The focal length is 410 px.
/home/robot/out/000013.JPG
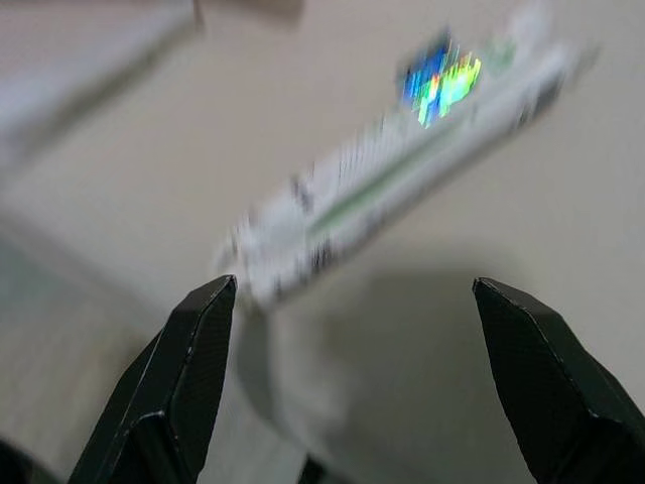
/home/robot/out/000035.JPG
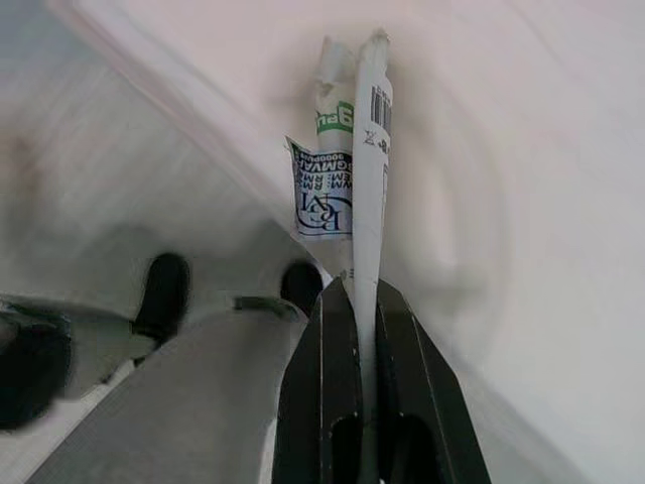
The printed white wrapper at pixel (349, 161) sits 4.3 in from the camera.
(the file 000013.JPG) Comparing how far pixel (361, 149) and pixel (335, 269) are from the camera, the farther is pixel (361, 149).
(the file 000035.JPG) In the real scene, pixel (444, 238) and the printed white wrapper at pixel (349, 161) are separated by 4.8 in, point to point.
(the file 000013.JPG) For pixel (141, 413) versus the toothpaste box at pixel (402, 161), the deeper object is the toothpaste box at pixel (402, 161).
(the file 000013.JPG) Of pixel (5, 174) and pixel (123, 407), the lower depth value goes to pixel (123, 407).
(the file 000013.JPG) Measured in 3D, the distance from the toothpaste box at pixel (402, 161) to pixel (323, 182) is 1.3 in.
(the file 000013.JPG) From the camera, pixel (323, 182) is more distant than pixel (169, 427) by 4.1 in.
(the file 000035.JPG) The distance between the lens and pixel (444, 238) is 8.4 in.
